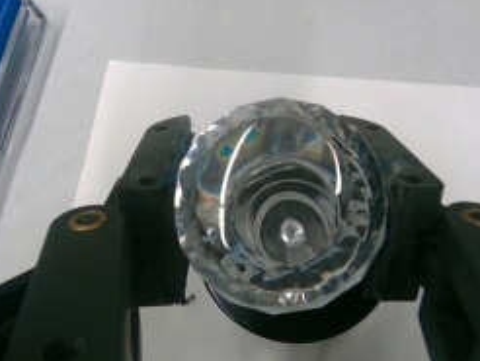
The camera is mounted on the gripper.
Hey, how wide's the round crystal knob?
(a) 1.0 cm
(b) 0.5 cm
(c) 4.1 cm
(d) 2.1 cm

c

please estimate depth for the round crystal knob
(a) 8.7 cm
(b) 13.5 cm

a

